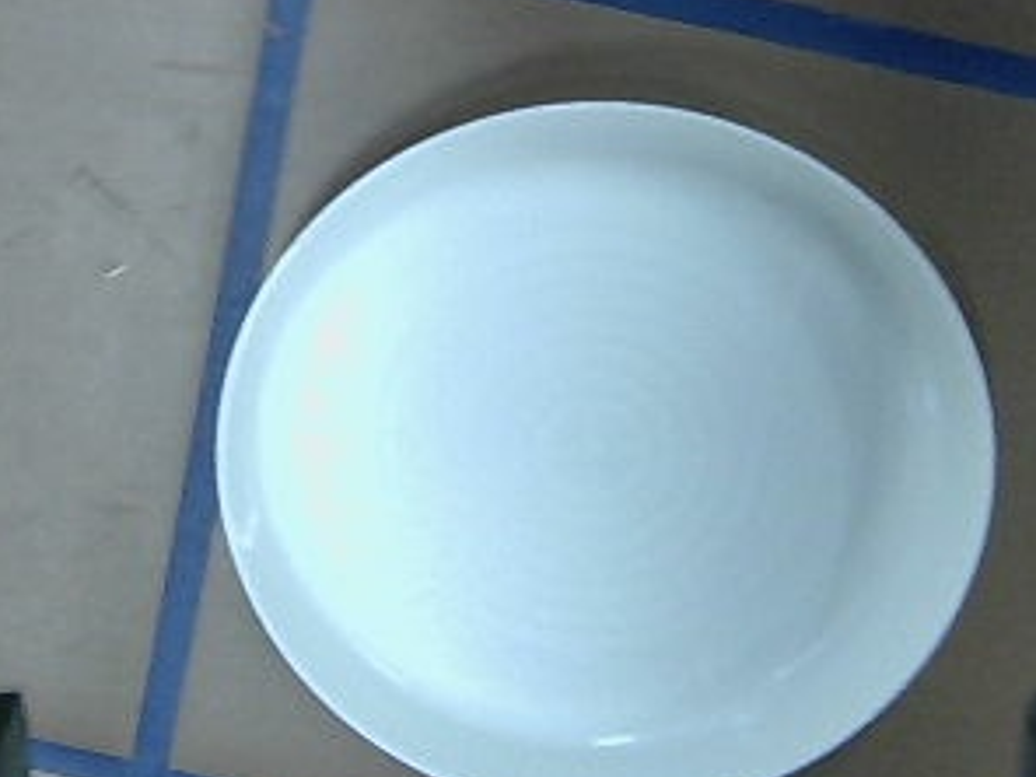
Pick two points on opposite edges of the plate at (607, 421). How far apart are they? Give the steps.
Actual size: about 18.8 cm
Opposite edges: (218, 458), (992, 458)
Size in pixels = 992 - 218 = 774 px
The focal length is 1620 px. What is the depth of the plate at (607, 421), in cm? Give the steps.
Distance from the camera = focal length * actual size / size in pixels = 1620 * 18.8 / 774 = 39.3 cm
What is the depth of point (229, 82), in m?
0.396
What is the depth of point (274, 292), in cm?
39.5
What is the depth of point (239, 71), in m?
0.395
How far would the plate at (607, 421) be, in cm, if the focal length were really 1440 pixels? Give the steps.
Distance from the camera = focal length * actual size / size in pixels = 1440 * 18.8 / 774 = 35.0 cm
